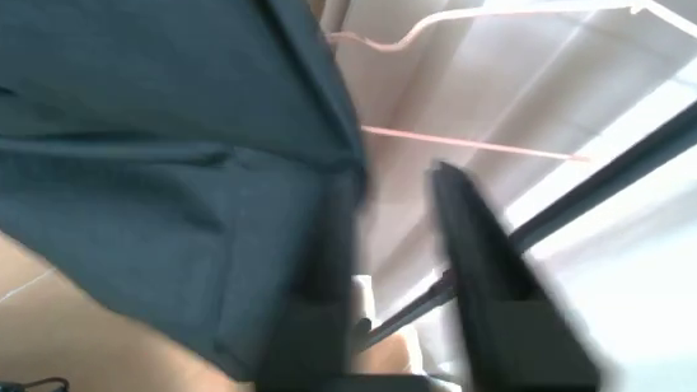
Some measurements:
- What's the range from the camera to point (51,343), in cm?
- Around 112.5 cm
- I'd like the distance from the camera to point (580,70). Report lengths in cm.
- Around 45.6 cm
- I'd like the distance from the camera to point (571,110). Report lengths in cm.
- Around 48.7 cm
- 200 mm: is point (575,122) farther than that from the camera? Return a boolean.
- True
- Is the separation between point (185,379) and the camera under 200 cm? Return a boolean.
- True
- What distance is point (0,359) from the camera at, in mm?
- Around 1072 mm
